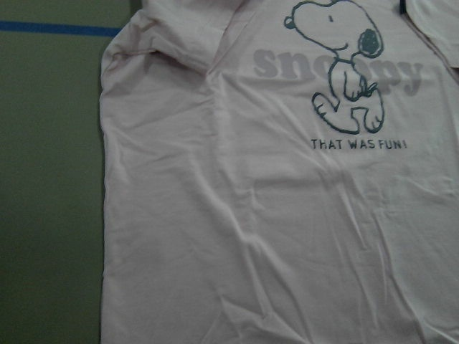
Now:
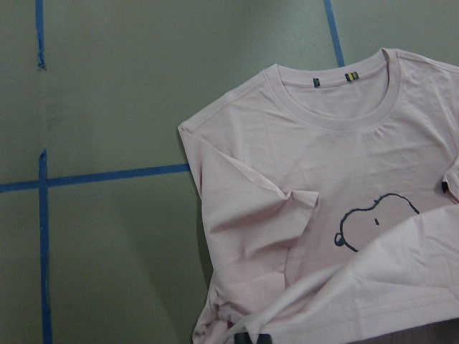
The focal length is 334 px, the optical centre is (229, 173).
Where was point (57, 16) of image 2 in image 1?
out of view
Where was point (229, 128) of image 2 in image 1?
out of view
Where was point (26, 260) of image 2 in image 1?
out of view
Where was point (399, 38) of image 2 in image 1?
out of view
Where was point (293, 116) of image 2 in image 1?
out of view
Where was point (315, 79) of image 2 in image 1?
out of view
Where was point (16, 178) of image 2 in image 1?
out of view
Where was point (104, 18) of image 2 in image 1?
out of view
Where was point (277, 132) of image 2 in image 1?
out of view
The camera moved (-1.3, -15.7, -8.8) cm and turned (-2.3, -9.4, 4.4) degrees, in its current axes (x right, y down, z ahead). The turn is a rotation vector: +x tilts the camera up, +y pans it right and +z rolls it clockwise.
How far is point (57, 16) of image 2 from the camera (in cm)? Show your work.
Match in image 1: out of view, so can't triangulate
Depth by eye ≈ 44.6 cm
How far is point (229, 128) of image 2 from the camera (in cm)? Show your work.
Match in image 1: out of view, so can't triangulate
Depth by eye ≈ 42.5 cm
